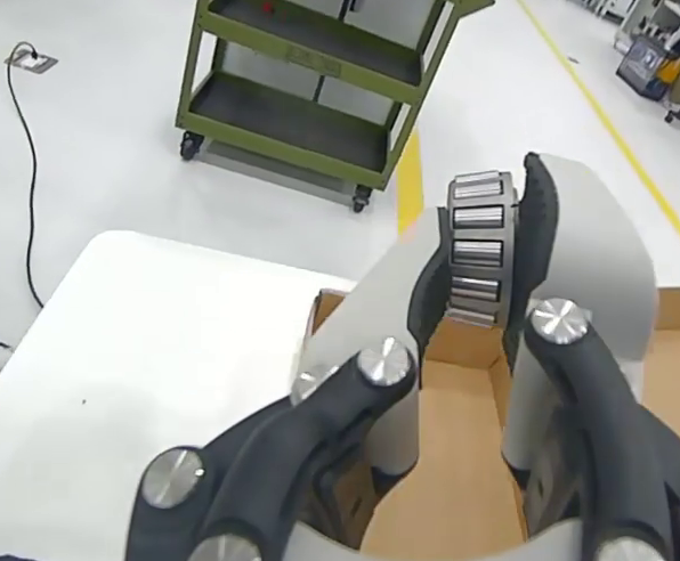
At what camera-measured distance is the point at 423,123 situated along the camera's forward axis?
2.177m

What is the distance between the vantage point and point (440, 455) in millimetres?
502

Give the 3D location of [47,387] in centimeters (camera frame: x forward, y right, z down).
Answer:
(48.5, -22.6, 8.0)

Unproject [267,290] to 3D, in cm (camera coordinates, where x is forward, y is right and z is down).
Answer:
(60.2, -7.6, 0.8)

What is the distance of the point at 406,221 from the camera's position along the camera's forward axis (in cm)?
171.2

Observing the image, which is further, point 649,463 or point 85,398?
point 85,398

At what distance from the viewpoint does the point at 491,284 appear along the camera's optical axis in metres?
0.117

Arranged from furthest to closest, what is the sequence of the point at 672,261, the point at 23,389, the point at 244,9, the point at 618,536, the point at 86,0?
the point at 86,0
the point at 672,261
the point at 244,9
the point at 23,389
the point at 618,536

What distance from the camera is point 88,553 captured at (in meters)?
0.410

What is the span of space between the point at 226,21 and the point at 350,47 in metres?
0.329

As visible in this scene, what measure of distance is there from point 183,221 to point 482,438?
1145 mm

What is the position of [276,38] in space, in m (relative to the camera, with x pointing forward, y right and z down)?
(1.410, -0.177, -0.631)

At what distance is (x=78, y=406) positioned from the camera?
0.478 metres

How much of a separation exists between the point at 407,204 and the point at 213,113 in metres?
0.642

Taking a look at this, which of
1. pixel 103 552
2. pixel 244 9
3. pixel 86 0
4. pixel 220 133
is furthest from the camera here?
pixel 86 0

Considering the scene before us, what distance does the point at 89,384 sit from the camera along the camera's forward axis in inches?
19.41

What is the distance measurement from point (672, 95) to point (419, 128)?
2.279 meters

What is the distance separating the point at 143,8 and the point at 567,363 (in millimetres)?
2585

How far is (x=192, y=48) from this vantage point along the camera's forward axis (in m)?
1.440

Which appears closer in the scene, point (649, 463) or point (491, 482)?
point (649, 463)

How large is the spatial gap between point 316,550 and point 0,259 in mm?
1399

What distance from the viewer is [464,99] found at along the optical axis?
2463 mm

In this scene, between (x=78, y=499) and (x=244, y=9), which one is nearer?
(x=78, y=499)
